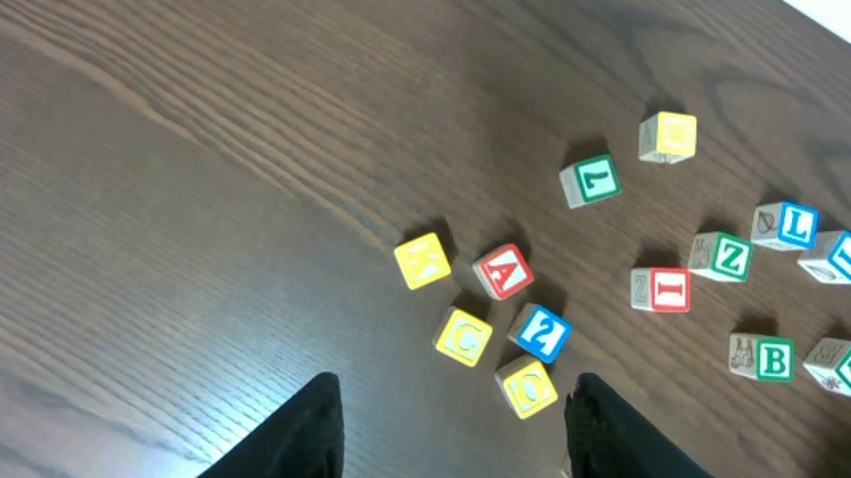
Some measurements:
- Does the left side of the frame lie nearer to the block at pixel column 835, row 262 than the right side does? Answer in JSON.
- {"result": "no"}
- Would shifting the gripper to the right, as the camera sees it, shrink its sideways misalignment with the block at pixel column 835, row 262? Answer in JSON.
- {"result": "yes"}
